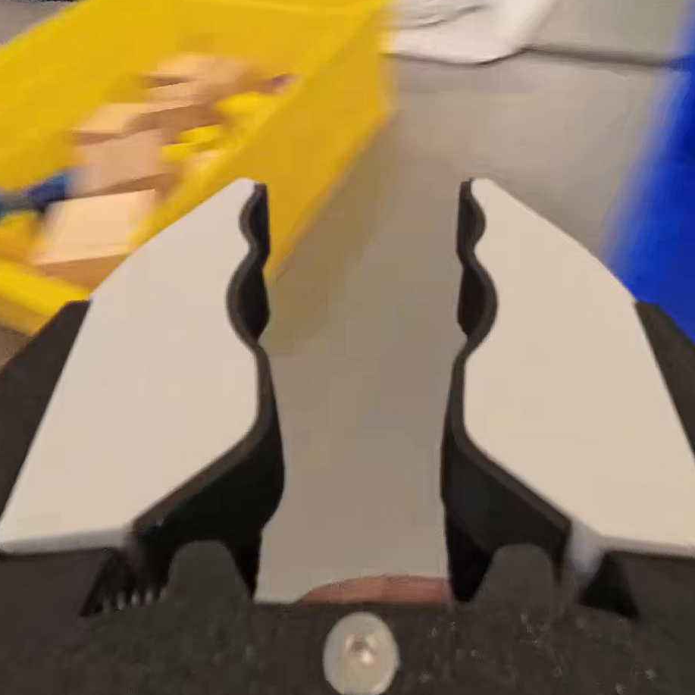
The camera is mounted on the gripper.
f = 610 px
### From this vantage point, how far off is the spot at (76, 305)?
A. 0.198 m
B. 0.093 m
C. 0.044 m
B

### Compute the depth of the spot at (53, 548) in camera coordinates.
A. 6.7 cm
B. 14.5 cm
A

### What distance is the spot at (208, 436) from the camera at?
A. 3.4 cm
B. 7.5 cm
B

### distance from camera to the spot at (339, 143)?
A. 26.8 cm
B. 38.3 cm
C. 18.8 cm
B

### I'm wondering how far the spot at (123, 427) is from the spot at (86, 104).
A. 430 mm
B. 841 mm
A

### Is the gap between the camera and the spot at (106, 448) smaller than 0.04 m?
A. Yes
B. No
B

